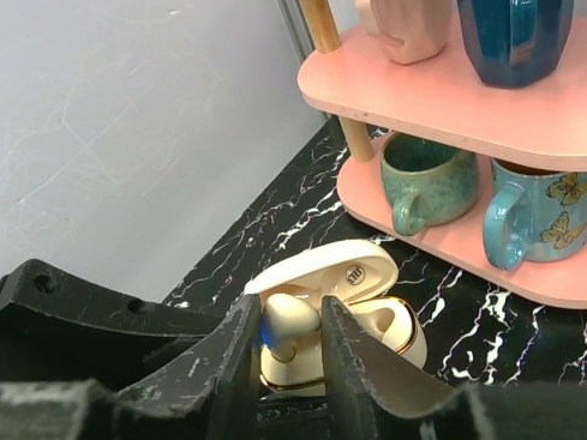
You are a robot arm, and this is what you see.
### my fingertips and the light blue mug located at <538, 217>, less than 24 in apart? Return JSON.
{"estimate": true}

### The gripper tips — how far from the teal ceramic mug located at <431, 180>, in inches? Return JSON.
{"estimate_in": 14.3}

